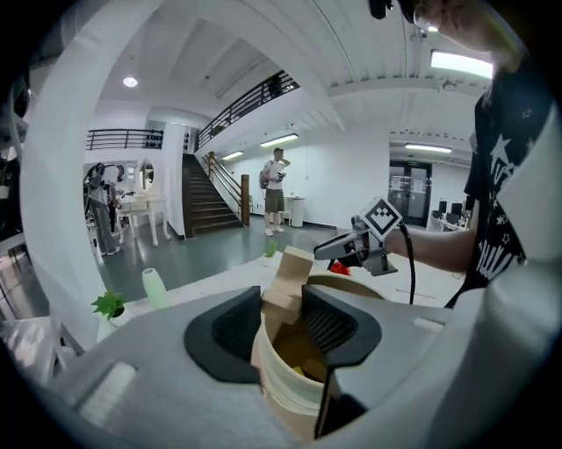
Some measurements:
From where the picture was taken, the spot at 313,190 is about 326 cm away.
The spot at 190,217 lies at roughly 213 cm from the camera.
A string stretched from the spot at 223,110 to the spot at 313,190 would measure 386 cm.
When the spot at 379,253 and the spot at 284,232 are compared by camera distance, the farther is the spot at 284,232.
The depth of the spot at 223,110 minus the depth of the spot at 230,282 comes out to 287 cm.
The range from the camera to the spot at 248,110 is 280 cm.
